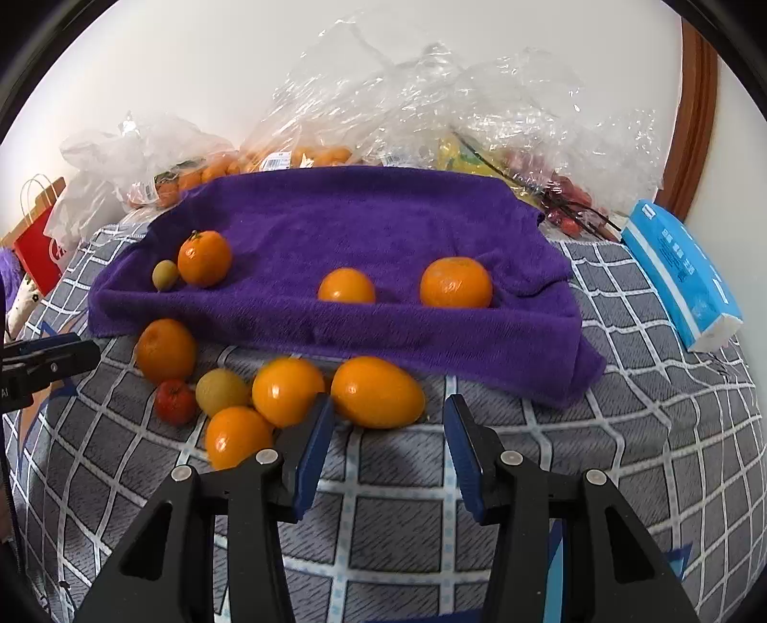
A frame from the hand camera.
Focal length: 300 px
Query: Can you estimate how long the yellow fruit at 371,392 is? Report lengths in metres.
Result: 0.042
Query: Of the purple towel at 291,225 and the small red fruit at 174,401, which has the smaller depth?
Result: small red fruit
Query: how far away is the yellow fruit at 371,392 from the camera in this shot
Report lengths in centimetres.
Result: 11.9
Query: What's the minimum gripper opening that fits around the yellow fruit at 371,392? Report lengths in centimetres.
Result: 2.9
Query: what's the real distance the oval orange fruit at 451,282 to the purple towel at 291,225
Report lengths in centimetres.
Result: 16.9
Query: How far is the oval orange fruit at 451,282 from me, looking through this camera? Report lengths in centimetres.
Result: 15.7
